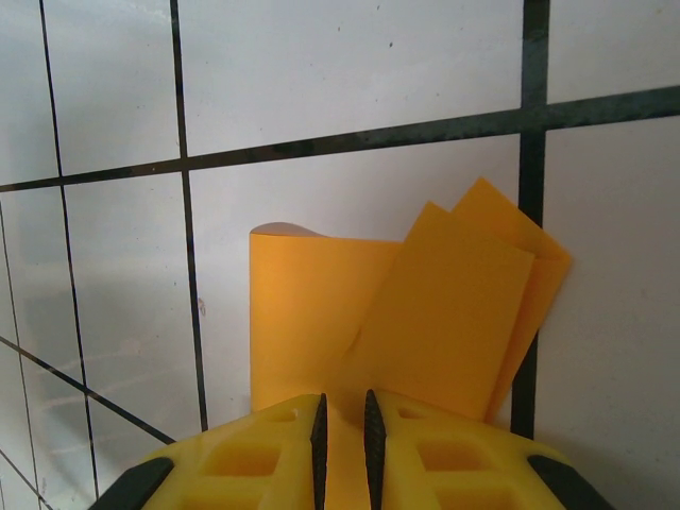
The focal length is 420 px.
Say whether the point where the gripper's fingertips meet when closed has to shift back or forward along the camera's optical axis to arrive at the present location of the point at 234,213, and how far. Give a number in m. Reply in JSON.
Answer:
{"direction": "forward", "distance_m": 0.023}

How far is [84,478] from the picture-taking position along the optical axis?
0.220 m

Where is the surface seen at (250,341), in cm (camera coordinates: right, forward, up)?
(-2.5, 11.8, -2.3)

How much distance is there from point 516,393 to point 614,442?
0.016 meters

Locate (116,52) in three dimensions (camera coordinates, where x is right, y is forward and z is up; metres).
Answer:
(-0.078, 0.145, 0.072)

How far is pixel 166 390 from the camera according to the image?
153mm

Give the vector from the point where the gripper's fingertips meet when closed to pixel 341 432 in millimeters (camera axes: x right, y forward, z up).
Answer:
(-2, 7, -7)

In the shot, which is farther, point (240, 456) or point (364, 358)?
point (364, 358)

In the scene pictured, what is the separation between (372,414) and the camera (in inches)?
3.20

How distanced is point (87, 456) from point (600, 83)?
0.258 meters

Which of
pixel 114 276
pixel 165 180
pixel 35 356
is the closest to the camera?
pixel 165 180

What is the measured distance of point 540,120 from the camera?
0.067m

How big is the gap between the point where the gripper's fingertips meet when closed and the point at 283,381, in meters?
0.024

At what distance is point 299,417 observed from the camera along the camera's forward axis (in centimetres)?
7.7

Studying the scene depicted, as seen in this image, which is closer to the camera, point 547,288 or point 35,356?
point 547,288

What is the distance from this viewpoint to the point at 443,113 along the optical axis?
0.076 meters

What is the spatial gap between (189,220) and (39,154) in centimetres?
12.8

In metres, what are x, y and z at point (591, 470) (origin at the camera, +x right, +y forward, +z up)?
(0.042, 0.069, -0.035)

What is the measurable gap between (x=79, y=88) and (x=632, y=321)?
19.7cm

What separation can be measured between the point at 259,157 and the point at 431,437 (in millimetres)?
76

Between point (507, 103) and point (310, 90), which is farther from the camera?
point (310, 90)

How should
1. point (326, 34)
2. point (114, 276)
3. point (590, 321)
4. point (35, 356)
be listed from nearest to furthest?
point (590, 321)
point (326, 34)
point (114, 276)
point (35, 356)

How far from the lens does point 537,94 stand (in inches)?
2.62

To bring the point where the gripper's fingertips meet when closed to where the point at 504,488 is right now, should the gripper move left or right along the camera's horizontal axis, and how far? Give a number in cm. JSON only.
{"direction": "right", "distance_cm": 2.0}

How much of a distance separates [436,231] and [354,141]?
0.087 feet

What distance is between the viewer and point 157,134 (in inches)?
5.33

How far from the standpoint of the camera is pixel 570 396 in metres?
0.069
